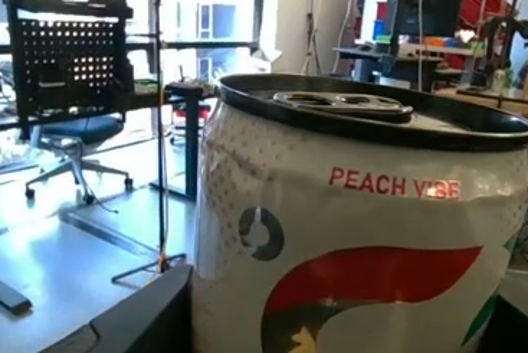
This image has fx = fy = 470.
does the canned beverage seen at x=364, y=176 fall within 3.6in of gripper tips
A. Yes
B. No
A.
